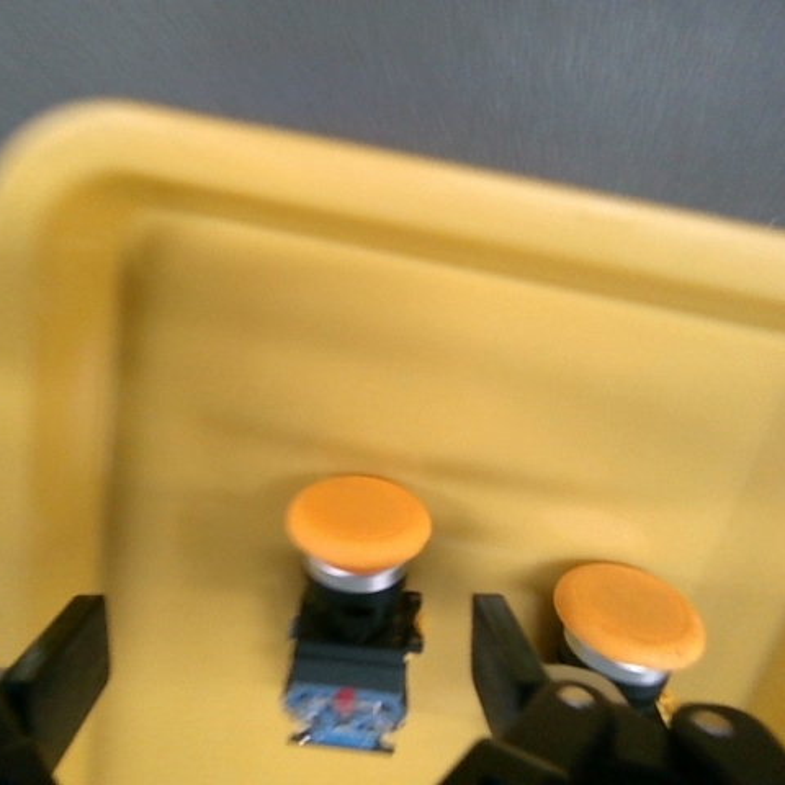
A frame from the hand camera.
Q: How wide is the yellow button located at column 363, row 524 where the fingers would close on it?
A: About 0.038 meters.
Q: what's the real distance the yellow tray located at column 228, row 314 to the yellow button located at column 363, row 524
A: About 0.069 meters.
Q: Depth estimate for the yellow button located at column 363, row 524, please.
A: About 0.168 meters.
